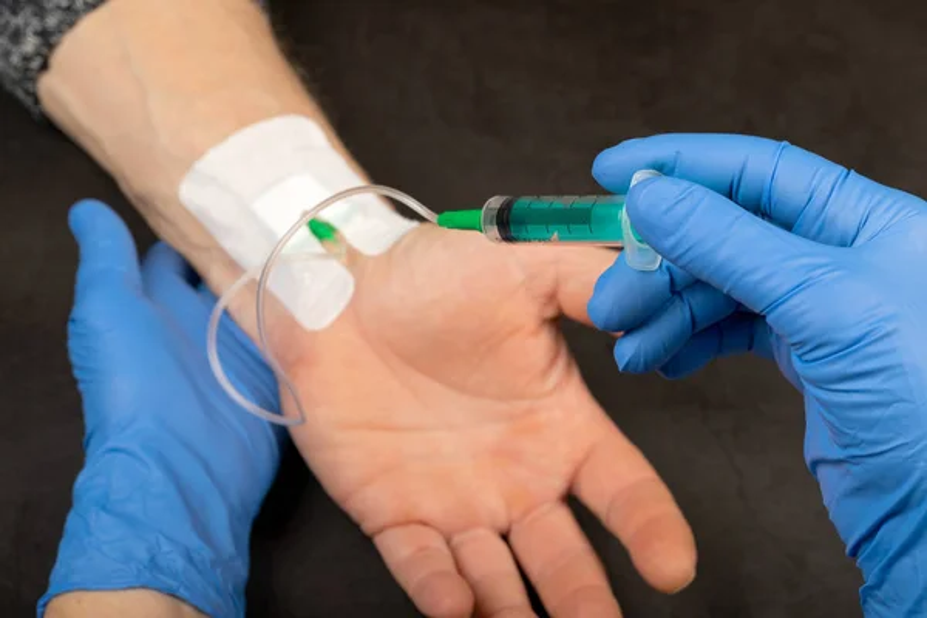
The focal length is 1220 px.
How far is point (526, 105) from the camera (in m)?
0.373
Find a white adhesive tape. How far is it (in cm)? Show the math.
Pixel: (275, 200)
Edges: (220, 144), (353, 280)
Apparent span = √((353 − 220)² + (280 − 144)²) = 190 px
Physical span ≈ 5.0 cm
Depth = focal length × physical span / apparent span = 1220 × 5.0 / 190 = 32.1 cm
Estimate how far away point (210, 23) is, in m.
0.345
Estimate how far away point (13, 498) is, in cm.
32.1
